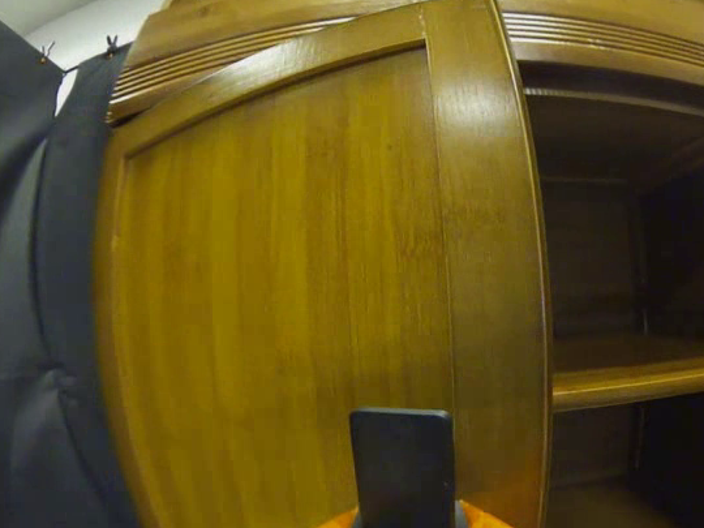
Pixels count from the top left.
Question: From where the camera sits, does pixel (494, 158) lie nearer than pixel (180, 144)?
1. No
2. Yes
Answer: 2. Yes

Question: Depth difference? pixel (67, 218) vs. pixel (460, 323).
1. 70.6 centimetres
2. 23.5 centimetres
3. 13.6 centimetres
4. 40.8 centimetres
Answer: 1. 70.6 centimetres

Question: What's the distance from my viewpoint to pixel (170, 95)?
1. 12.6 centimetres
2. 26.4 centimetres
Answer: 2. 26.4 centimetres

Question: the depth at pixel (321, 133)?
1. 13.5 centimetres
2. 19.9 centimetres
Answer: 2. 19.9 centimetres

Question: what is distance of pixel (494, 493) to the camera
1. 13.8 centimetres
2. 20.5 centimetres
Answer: 1. 13.8 centimetres

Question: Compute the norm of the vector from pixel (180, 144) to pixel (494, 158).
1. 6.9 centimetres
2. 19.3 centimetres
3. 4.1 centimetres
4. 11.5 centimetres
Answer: 2. 19.3 centimetres

